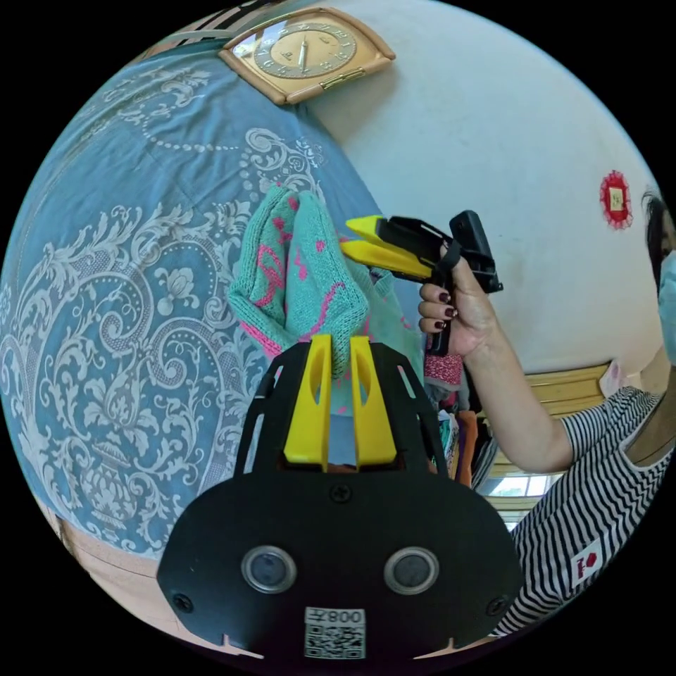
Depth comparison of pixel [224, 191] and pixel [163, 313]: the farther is pixel [224, 191].
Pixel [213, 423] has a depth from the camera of 23 cm.
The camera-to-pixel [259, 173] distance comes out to 30 cm.
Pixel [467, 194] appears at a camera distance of 57 cm.
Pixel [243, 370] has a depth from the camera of 28 cm.
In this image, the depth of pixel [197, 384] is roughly 22 cm.
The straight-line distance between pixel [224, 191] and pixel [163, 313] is 23 cm.
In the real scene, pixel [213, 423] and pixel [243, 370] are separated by 9 cm, point to point.
